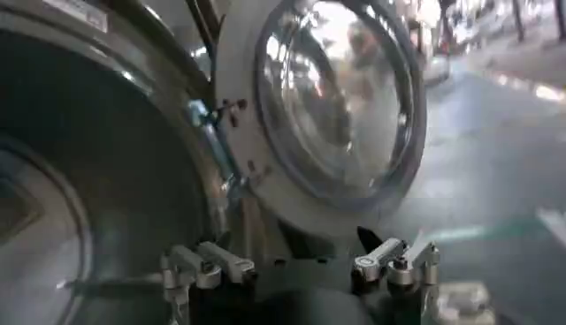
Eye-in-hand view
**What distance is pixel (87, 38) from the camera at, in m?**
0.320

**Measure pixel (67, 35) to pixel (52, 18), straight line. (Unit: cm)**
1.8

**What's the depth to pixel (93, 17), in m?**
0.326

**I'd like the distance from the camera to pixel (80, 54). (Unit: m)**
0.317

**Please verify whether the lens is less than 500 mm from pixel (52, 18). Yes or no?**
Yes.

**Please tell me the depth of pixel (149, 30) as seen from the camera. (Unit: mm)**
375

